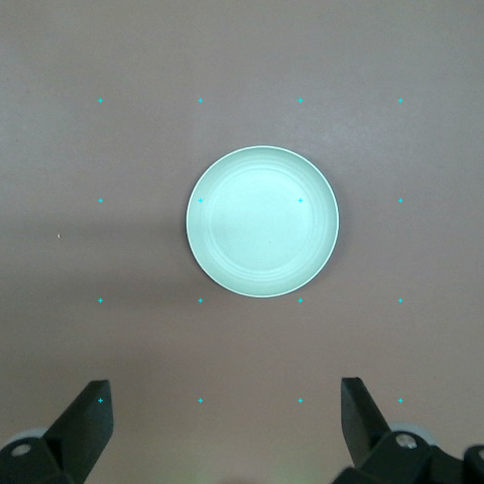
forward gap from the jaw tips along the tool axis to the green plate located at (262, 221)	434 mm
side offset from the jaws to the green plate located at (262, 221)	right by 30 mm
